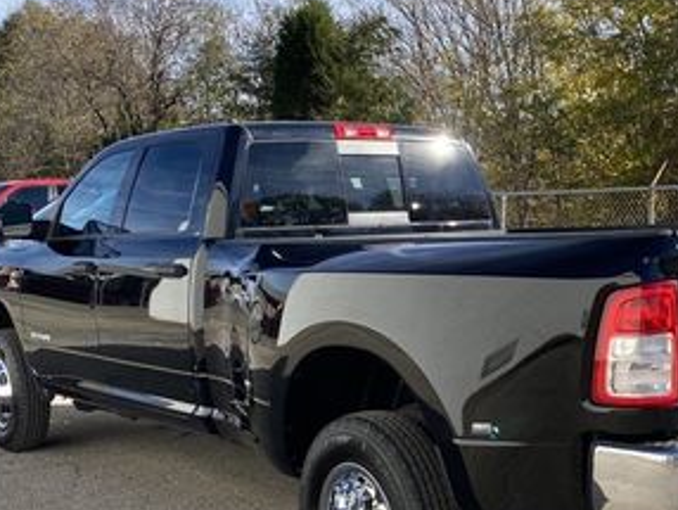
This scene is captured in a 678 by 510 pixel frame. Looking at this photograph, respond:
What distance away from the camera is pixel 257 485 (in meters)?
6.01

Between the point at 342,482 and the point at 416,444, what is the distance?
1.56ft

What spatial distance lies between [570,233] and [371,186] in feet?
6.66

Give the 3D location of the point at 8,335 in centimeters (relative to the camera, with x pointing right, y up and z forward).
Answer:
(-208, -52, 707)

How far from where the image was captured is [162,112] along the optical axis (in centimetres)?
3534

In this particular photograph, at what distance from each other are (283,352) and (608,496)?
5.36 ft

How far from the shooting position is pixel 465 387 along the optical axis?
3.38m

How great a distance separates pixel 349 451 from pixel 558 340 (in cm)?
104

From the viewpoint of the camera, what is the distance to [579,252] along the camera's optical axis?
123 inches

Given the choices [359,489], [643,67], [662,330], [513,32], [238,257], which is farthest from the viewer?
[513,32]

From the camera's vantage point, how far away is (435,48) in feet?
76.2

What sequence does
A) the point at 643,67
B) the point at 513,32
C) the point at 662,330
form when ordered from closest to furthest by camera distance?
the point at 662,330
the point at 643,67
the point at 513,32

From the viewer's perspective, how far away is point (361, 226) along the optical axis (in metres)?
5.43

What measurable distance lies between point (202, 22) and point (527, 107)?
1894 centimetres

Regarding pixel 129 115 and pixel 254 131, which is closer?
pixel 254 131

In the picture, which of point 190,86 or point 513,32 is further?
point 190,86

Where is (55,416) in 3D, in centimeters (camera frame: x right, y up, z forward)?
(-212, -123, 836)

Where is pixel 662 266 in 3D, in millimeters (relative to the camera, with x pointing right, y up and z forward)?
(928, -33, 2995)

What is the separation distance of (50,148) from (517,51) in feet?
66.2

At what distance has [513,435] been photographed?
324 centimetres

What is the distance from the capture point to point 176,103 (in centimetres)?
3507

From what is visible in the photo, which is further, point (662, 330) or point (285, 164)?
point (285, 164)

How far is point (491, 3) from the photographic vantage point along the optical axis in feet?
71.6
